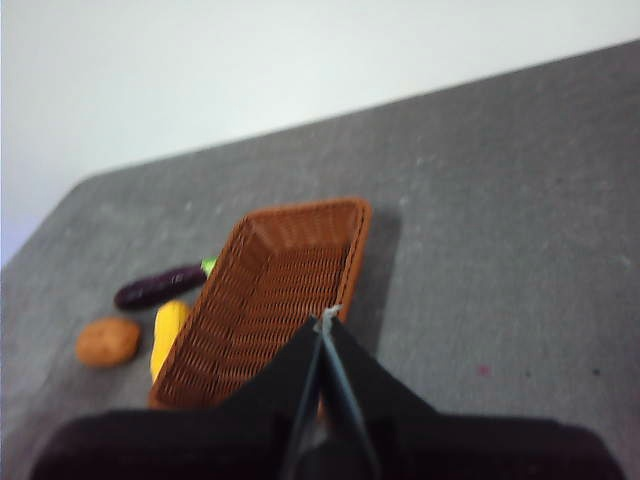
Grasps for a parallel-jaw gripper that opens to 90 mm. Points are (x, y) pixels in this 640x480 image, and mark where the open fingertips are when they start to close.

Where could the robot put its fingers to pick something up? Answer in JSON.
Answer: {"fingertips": [[95, 376], [126, 317]]}

